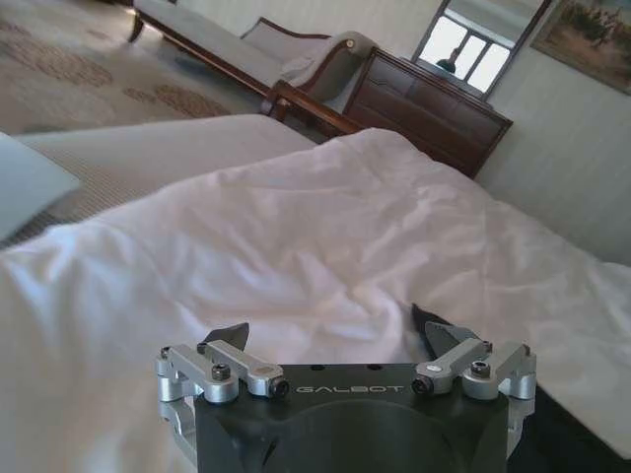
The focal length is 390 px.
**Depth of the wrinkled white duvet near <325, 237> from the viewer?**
599 mm

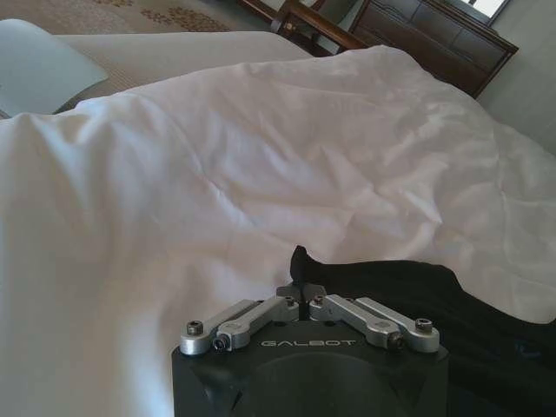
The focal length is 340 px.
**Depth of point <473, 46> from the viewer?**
2389 mm

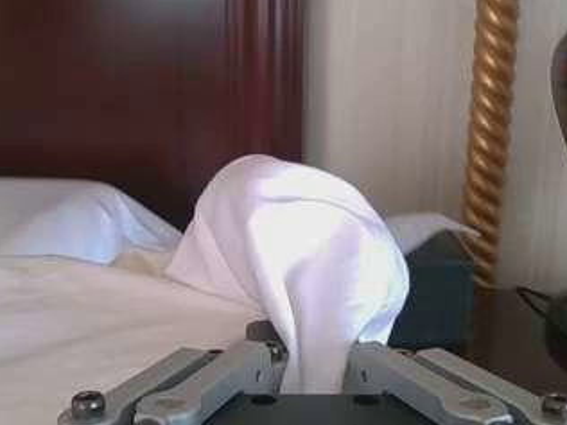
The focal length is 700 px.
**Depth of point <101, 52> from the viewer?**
779 mm

